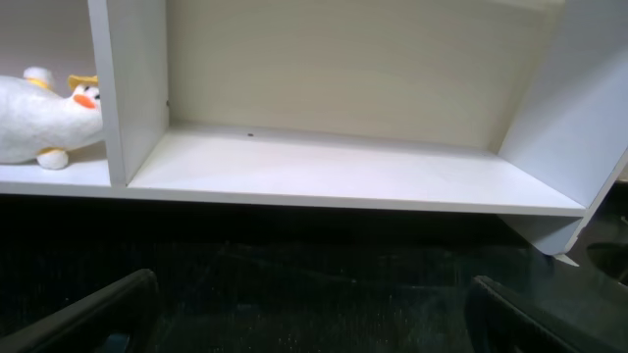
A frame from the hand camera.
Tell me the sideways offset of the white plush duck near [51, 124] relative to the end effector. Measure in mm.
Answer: left 244 mm
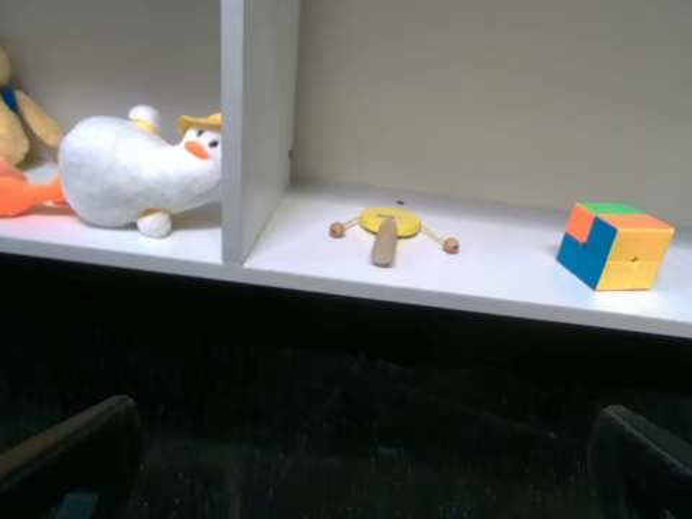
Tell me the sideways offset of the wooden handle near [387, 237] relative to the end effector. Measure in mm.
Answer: right 11 mm
